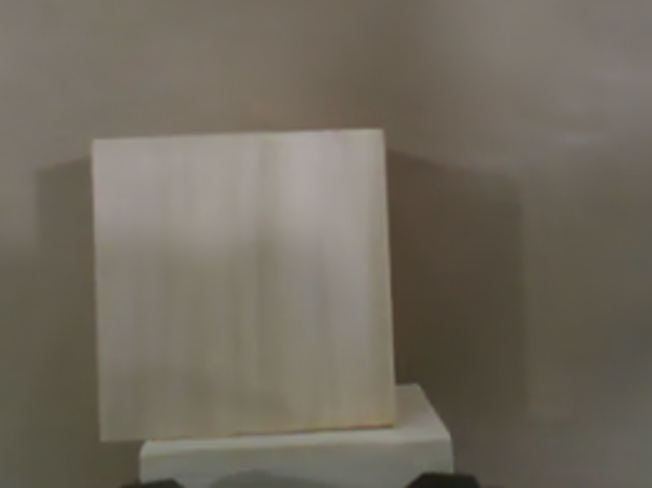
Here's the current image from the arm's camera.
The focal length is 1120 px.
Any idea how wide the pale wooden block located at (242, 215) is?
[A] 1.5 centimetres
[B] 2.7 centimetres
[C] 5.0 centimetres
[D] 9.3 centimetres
C
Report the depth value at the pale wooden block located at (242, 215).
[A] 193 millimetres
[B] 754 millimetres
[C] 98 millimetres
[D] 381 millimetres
A
